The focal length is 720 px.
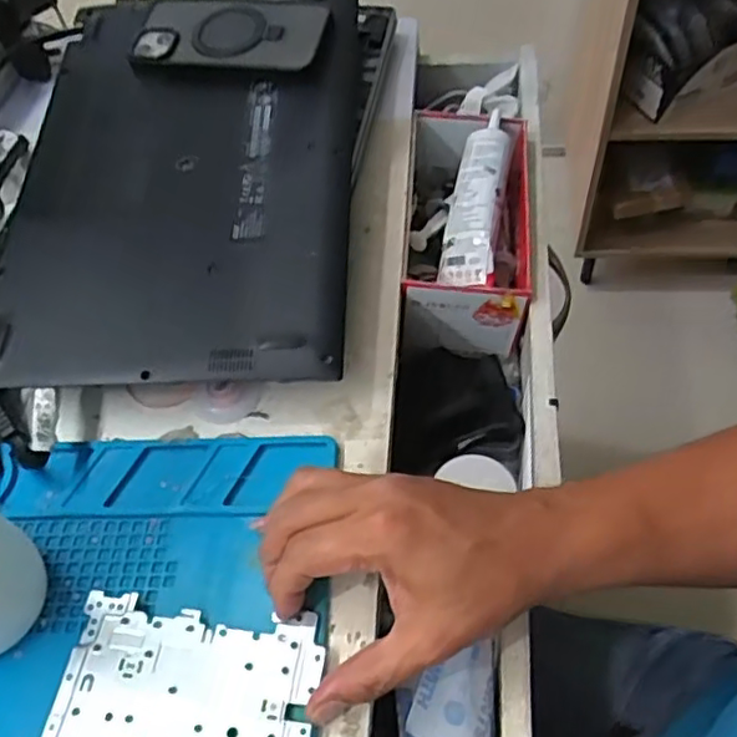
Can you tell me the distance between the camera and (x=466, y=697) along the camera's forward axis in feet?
1.230

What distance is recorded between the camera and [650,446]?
1.286m

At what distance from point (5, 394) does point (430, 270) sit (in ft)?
1.051

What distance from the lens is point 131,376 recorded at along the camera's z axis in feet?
1.459

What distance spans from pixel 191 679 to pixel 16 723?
0.091 m

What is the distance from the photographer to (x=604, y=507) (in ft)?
1.205

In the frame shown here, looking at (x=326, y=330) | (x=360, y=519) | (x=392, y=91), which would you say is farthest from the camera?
(x=392, y=91)

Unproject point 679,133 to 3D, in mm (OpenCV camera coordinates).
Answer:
(488, -366, 1127)

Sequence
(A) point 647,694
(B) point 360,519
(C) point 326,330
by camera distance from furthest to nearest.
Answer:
(A) point 647,694 → (C) point 326,330 → (B) point 360,519

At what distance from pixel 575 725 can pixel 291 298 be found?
14.28 inches

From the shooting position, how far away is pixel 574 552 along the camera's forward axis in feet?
1.142

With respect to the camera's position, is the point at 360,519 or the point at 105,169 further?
the point at 105,169

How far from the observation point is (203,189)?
51.4 cm

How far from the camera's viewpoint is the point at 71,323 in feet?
1.541

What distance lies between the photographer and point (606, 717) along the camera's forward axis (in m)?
0.493

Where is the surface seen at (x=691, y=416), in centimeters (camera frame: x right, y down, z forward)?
(60.8, 9.1, 132.0)

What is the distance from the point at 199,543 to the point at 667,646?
360 mm

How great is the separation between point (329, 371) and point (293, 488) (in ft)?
0.279

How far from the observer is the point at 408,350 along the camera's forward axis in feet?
1.861

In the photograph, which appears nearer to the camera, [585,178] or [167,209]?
[167,209]

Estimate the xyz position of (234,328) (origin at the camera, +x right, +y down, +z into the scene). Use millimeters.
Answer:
(-80, -24, 444)

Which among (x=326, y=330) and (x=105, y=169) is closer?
(x=326, y=330)

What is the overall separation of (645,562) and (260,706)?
209mm
